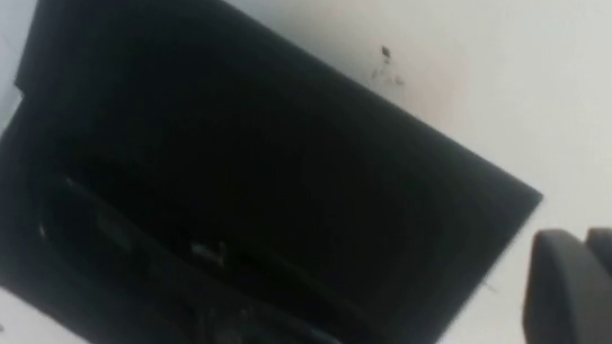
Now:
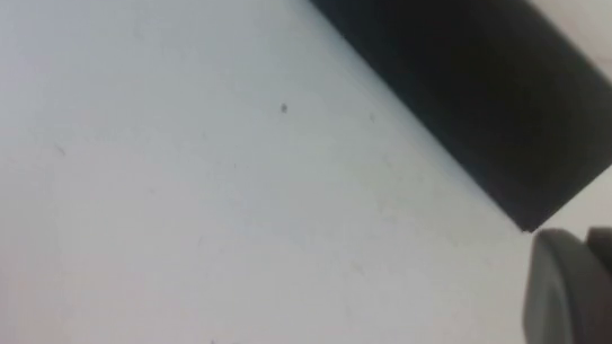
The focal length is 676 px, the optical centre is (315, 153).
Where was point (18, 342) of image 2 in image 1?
out of view
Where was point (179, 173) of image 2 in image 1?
out of view
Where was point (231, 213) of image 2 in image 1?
out of view
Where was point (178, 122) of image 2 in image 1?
out of view
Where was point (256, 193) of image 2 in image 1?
out of view
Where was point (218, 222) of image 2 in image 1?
out of view
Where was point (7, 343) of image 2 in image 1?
out of view
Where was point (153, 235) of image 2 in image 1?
out of view
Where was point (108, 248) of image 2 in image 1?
out of view
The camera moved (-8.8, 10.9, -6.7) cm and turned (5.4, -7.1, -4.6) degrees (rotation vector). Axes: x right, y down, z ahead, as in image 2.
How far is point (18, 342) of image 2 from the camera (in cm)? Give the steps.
Same point in image 1: out of view, so can't triangulate
Depth by eye: about 37.7 cm
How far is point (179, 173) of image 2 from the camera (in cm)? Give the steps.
Same point in image 1: out of view, so can't triangulate
Depth by eye: about 36.7 cm
